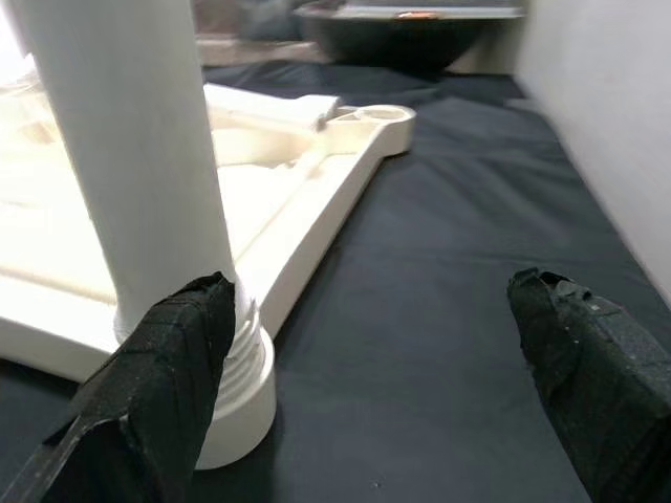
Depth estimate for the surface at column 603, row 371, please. about 69 millimetres
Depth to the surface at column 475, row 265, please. about 254 millimetres
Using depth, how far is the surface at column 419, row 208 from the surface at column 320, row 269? about 106 millimetres
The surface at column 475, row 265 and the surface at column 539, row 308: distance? about 171 millimetres
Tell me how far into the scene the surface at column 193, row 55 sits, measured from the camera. about 98 millimetres
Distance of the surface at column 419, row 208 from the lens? about 314 millimetres
